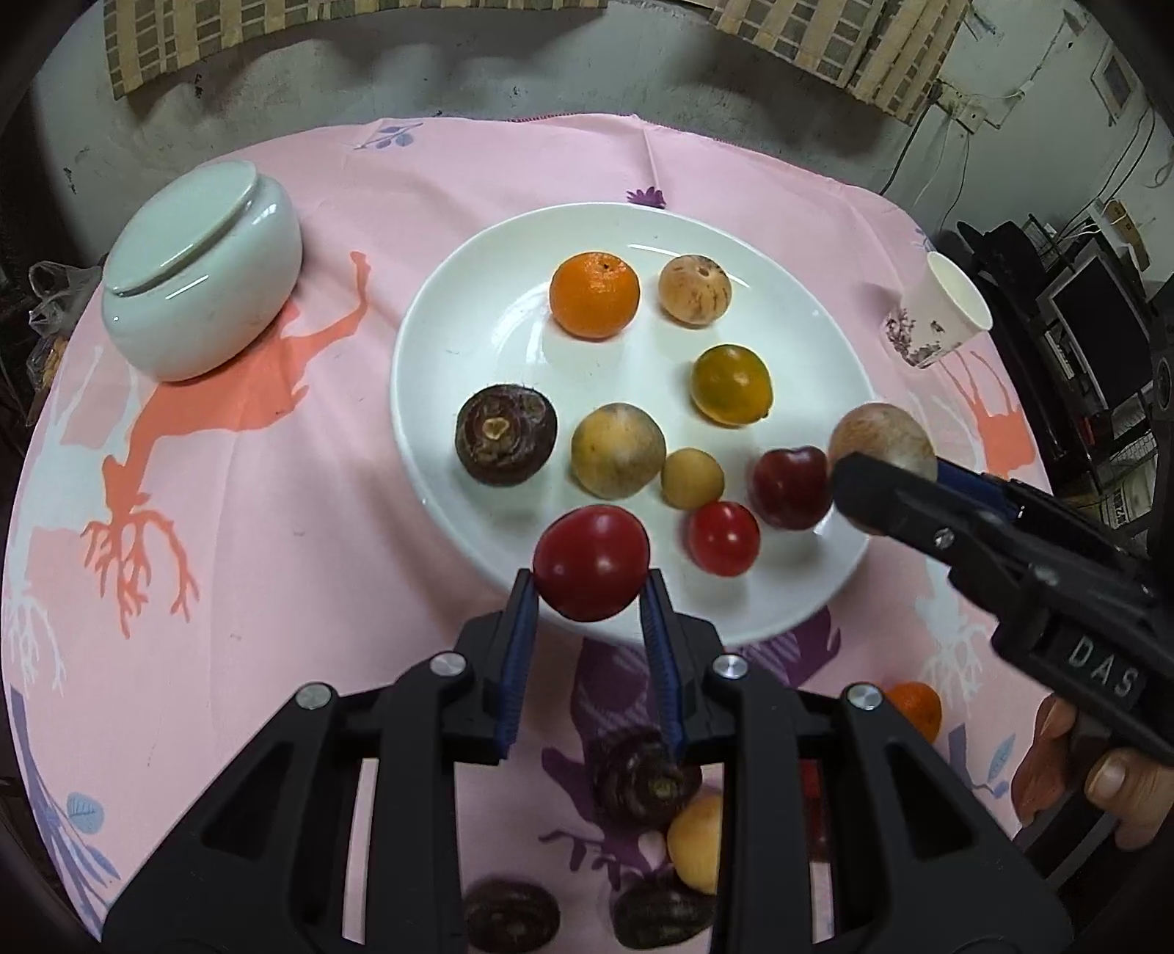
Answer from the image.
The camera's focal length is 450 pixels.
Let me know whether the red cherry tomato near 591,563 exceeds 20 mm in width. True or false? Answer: True
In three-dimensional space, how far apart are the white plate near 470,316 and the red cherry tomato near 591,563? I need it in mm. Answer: 159 mm
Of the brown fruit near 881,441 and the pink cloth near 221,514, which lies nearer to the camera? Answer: The brown fruit
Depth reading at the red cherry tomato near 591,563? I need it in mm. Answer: 108 mm
